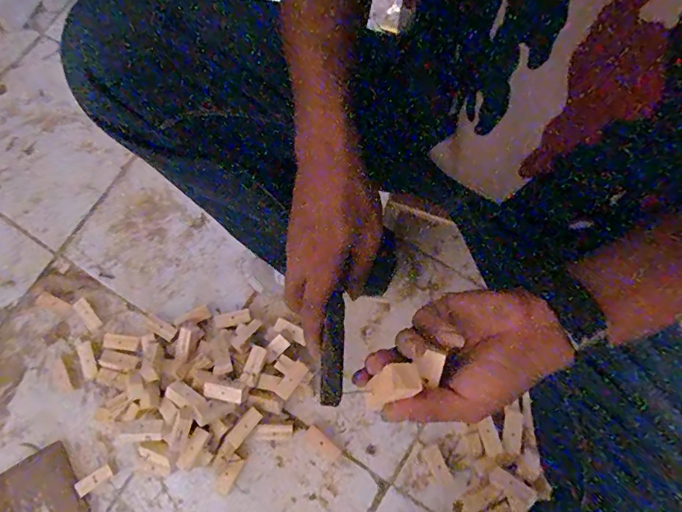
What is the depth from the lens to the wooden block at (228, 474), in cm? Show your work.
Edge pixels: (237, 454), (219, 492)
True size parallel to the image plane ≈ 5.7 cm
Apparent size = √((237 - 219)² + (492 - 454)²) = 42 px
Focal length ≈ 440 px
Distance = focal length × true size / apparent size = 440 × 5.7 / 42 = 59.7 cm
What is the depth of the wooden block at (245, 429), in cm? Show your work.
Edge pixels: (255, 408), (223, 446)
True size parallel to the image plane ≈ 6.6 cm
Apparent size = √((255 - 223)² + (446 - 408)²) = 50 px
Distance = focal length × true size / apparent size = 440 × 6.6 / 50 = 58.1 cm
